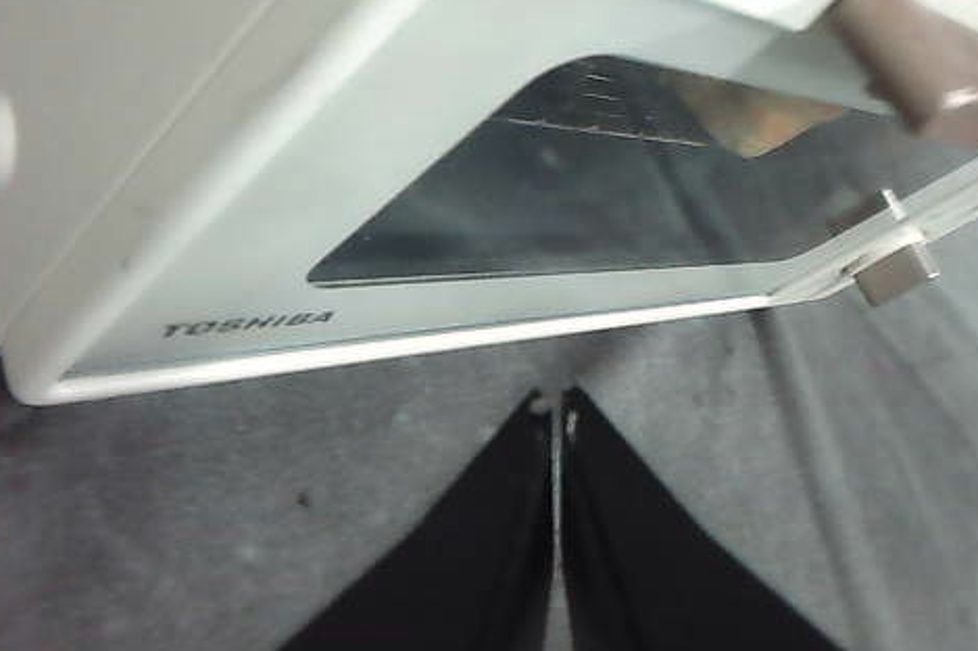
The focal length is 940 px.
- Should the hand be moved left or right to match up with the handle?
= right
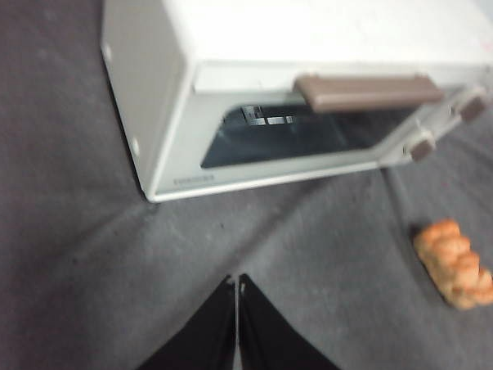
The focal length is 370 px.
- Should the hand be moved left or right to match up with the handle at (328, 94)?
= right
